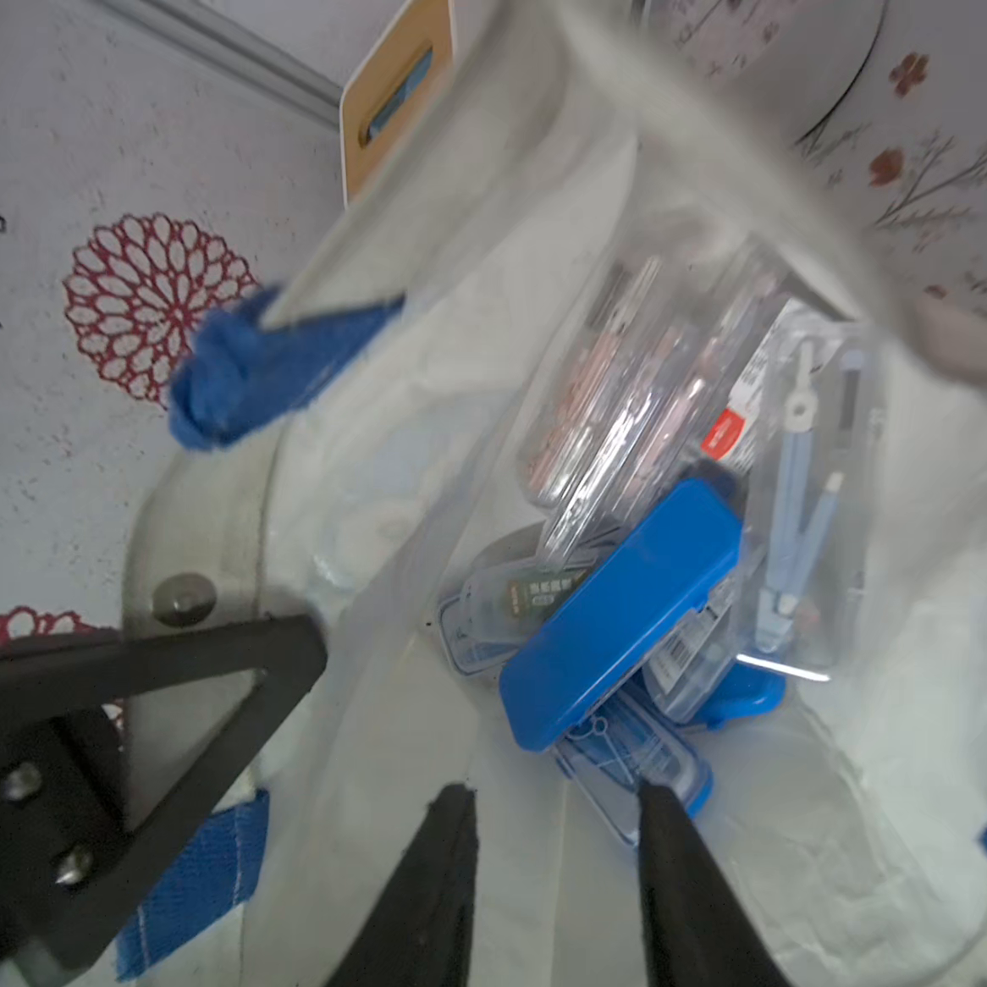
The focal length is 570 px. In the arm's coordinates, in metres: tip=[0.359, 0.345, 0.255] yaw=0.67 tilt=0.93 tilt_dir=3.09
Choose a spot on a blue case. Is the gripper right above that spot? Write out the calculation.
Blue case: pixel (620, 615)
Spot straight below the gripper: (924, 657)
Offset right in the picture ≈ -0.110 m
Offset up in the picture ≈ 0.014 m
Picture right, in the arm's axes = (cos(yaw), sin(yaw)) = (cos(0.67), sin(0.67)) = (0.784, 0.621)
Picture up, in the arm's axes = (-sin(yaw), cos(yaw)) = (-0.621, 0.784)
Move = offset right · picture right + offset up · picture up = -0.110 · (0.784, 0.621) + 0.014 · (-0.621, 0.784) = (-0.095, -0.057) m
Goal = tip + move = (0.359, 0.345) + (-0.095, -0.057) = (0.264, 0.288) m
Distance to move = √((-0.095)² + (-0.057)²) = 0.111 m
Lined up (within 0.02 m)? 0.111 ≥ 0.02, so no
